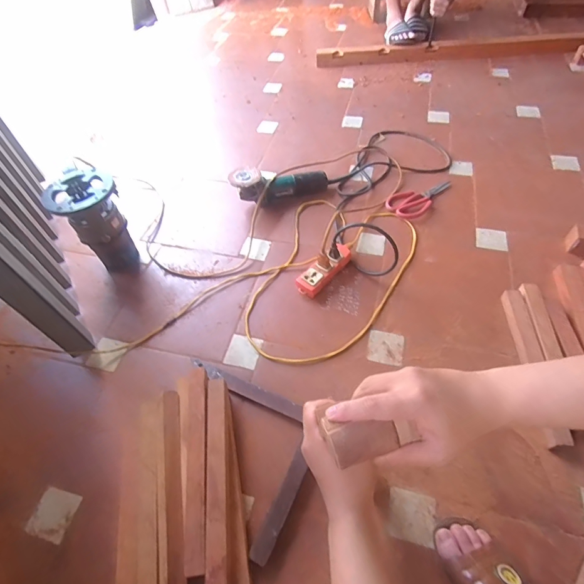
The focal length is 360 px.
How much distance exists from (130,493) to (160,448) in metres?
0.081

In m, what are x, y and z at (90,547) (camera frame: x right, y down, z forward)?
(-0.338, 0.429, 0.609)

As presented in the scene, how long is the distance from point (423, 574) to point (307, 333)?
18.61 inches

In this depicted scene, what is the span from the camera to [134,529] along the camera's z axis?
1.965ft

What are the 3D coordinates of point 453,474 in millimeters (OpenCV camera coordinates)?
(288, 325, 648)

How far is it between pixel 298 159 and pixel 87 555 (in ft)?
3.895

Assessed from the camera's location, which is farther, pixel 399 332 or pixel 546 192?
pixel 546 192

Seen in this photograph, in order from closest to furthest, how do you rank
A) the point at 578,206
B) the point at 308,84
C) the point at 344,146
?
the point at 578,206
the point at 344,146
the point at 308,84

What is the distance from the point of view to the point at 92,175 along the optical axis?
0.864 m

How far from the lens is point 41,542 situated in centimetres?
62.1

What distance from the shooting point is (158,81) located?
1.779 metres

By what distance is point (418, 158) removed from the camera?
3.999 feet

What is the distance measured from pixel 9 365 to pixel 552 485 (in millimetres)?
1138

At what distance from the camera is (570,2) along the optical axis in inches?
74.64

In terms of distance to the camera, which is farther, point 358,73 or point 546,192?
point 358,73

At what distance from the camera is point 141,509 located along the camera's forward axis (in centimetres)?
61.5

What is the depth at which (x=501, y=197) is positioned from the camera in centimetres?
105.1

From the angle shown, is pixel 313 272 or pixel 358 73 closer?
pixel 313 272

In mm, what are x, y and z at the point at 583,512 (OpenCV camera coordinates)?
(487, 369, 607)

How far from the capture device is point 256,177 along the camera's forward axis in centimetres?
104.2

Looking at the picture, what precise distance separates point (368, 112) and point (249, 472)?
1.328 m

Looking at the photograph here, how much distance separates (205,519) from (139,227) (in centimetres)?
82.6

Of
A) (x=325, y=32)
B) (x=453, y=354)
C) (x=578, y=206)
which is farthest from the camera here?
(x=325, y=32)
